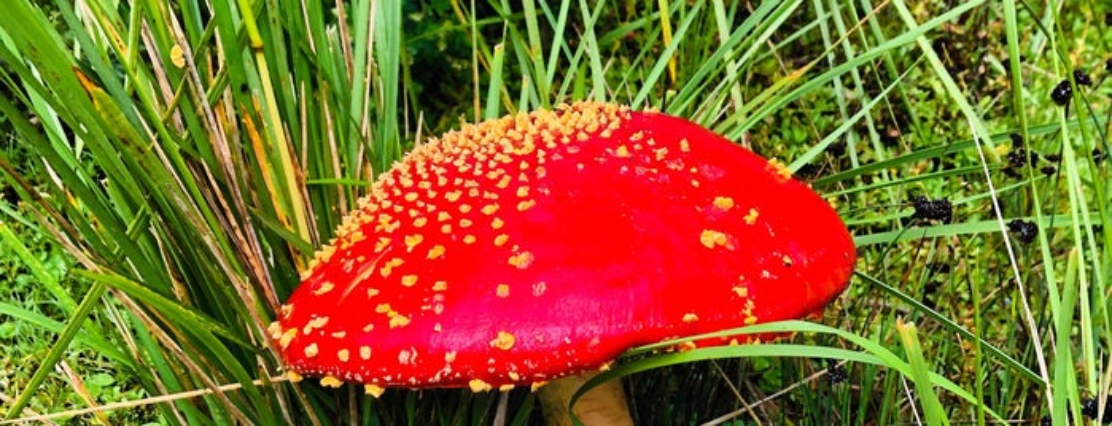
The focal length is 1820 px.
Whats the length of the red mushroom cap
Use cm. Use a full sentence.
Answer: The maximum extent of the red mushroom cap is roughly 14.0 centimeters.
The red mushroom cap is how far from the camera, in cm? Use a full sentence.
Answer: In camera coordinates, the red mushroom cap has a depth of 45.7 centimeters.
